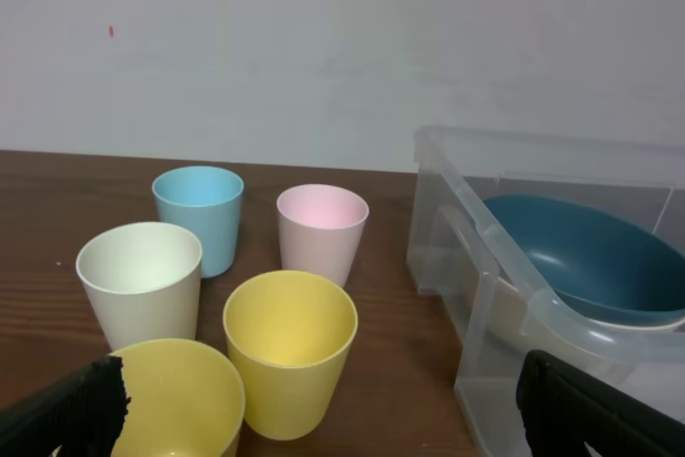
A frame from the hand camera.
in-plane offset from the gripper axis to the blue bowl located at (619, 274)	right: 10.3 inches, down: 4.6 inches
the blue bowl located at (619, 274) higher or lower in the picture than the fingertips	higher
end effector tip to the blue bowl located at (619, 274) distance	14.3 inches
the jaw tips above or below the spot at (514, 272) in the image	below
